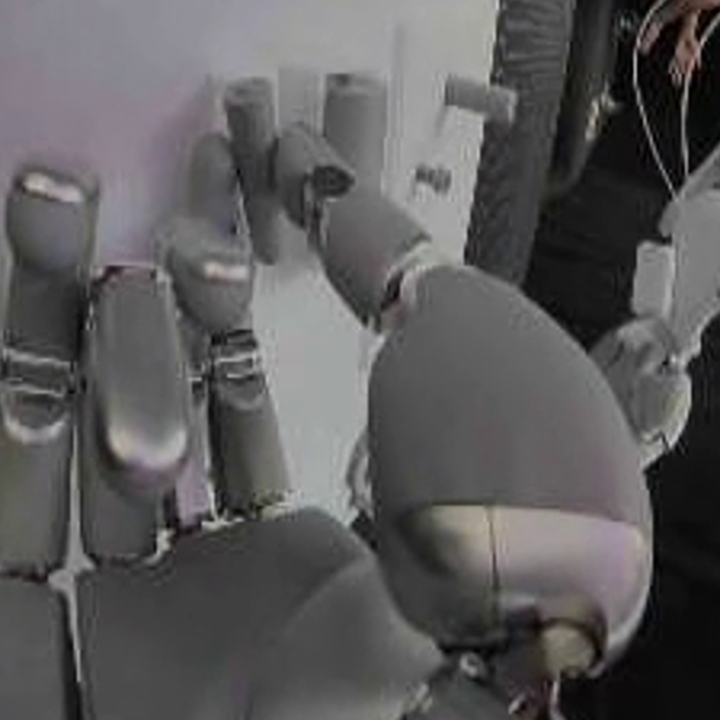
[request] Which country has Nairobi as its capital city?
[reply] Nairobi is the capital city of Kenya.
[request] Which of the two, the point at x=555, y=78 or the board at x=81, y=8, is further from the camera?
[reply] That would be the point at x=555, y=78.
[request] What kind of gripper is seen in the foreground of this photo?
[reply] A robotic hand with jointed fingers
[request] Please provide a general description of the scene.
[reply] A grey mechanical hand with jointed fingers reaches over a pale surface with a lavender tint. Several grey cylindrical shapes are visible near the far end of the surface. The area to the right is dark, with pale mechanical parts and thin cords in view.
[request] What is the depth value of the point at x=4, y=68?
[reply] Around 2.6 in.
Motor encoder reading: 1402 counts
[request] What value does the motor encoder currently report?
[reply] The motor encoder reports 1402 counts.
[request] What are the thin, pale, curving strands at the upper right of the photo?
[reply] Thin white cables or cords
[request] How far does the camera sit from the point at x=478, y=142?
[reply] Depth: 12.9 in.
